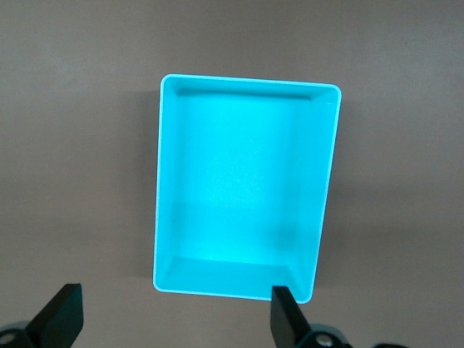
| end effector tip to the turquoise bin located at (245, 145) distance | 40.2 cm |
